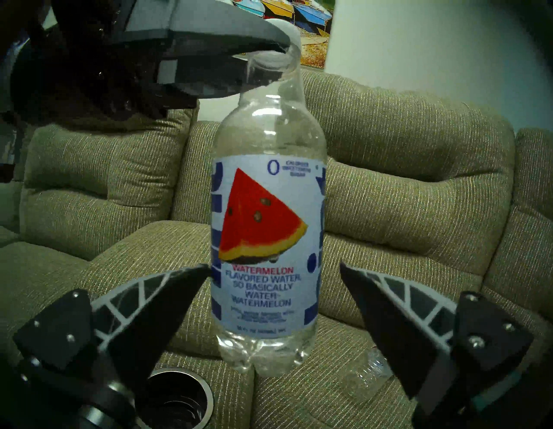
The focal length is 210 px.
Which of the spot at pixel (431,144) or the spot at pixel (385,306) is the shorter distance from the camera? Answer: the spot at pixel (385,306)
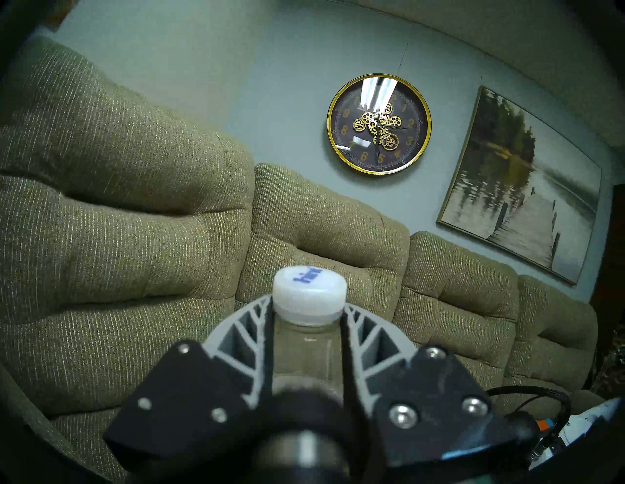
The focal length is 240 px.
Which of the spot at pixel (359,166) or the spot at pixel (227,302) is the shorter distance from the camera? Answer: the spot at pixel (227,302)
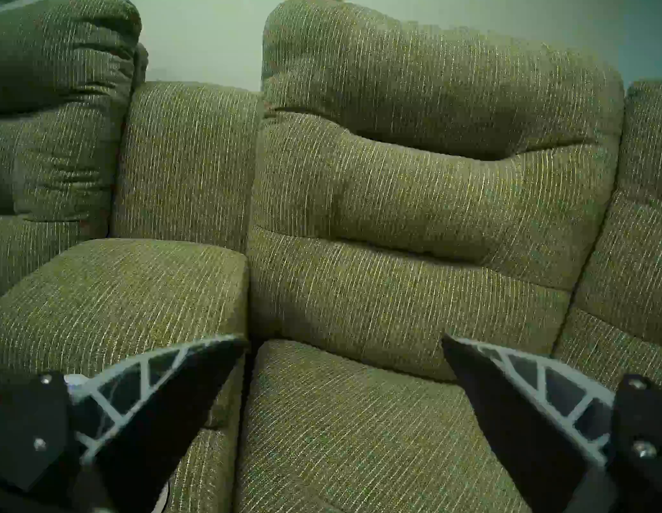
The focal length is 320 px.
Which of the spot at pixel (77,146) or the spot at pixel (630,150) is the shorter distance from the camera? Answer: the spot at pixel (630,150)
